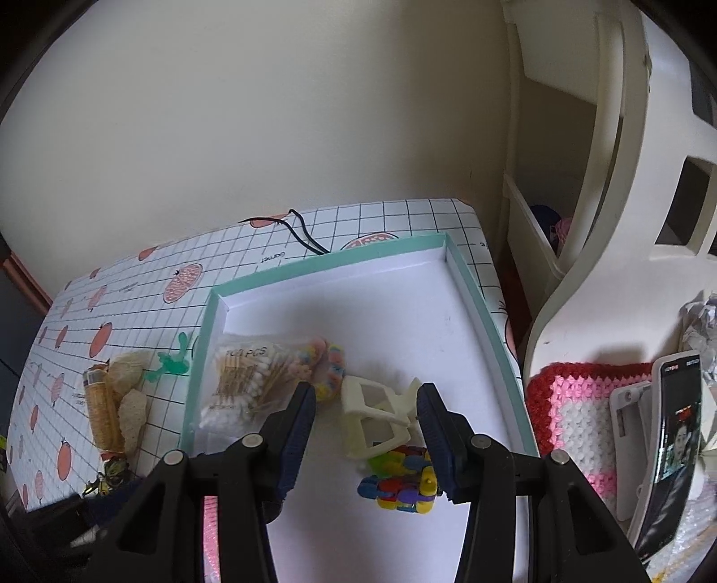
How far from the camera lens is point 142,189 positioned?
0.375 m

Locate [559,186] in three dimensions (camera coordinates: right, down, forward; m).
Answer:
(0.298, -0.196, 0.305)

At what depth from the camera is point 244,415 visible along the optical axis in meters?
0.158

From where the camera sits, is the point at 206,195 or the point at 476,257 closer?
the point at 476,257

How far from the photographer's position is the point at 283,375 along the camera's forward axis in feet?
0.603

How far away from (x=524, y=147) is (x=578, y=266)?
0.287 meters

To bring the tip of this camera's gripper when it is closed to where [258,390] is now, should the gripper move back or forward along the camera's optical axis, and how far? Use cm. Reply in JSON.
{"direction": "forward", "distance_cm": 4.0}

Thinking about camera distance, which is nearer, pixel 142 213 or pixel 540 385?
pixel 540 385

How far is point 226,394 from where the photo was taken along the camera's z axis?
0.167 m

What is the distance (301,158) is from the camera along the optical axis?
0.355 meters

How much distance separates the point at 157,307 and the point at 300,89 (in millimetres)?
350

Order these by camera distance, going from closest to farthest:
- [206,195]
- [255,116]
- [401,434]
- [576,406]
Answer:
[401,434]
[576,406]
[255,116]
[206,195]

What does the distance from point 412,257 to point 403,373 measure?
0.355ft

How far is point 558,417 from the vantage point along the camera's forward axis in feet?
0.503

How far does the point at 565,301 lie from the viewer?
12.4cm

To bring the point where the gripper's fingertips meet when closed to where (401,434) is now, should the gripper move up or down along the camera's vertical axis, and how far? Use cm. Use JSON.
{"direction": "down", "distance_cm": 2.4}

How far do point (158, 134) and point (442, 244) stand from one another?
19.19 inches

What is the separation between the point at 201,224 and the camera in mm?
455

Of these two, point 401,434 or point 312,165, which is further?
point 312,165

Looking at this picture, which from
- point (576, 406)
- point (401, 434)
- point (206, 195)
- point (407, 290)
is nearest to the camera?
point (401, 434)

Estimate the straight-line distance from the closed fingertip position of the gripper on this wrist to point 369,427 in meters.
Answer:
0.027

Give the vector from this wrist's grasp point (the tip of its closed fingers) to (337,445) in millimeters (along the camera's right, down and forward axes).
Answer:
(-18, 48, 37)

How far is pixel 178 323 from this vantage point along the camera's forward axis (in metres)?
0.269

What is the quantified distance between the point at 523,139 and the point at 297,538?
478mm

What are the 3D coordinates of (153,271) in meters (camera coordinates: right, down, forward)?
(-0.349, -0.073, 0.356)

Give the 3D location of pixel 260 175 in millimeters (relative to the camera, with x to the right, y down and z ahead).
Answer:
(-164, -224, 377)

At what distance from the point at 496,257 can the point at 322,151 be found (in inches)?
13.23
